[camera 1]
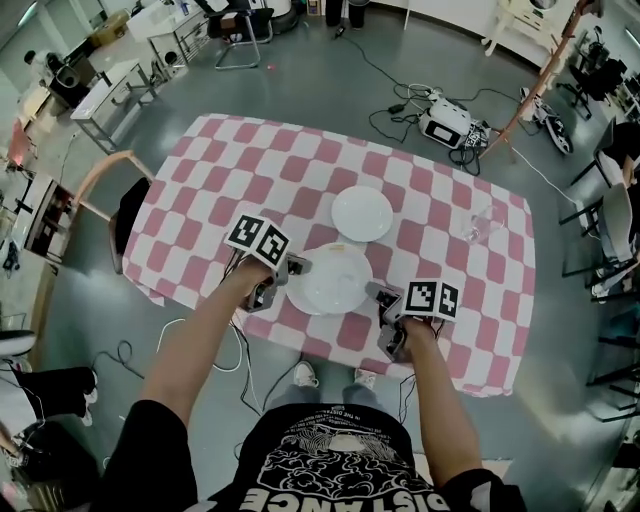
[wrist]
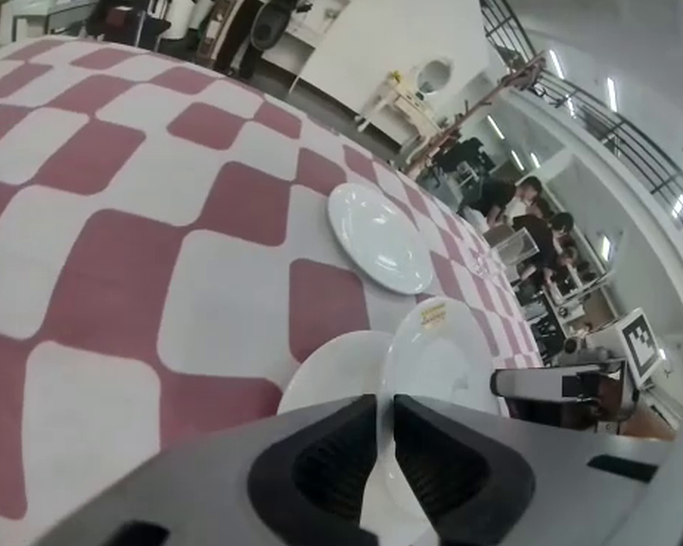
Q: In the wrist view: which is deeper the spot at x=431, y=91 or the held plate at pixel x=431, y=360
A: The spot at x=431, y=91
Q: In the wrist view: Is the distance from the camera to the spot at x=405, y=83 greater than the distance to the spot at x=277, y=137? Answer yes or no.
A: Yes
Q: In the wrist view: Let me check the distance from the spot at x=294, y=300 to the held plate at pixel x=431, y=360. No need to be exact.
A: 0.1 metres
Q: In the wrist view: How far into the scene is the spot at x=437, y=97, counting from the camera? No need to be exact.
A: 2.8 metres
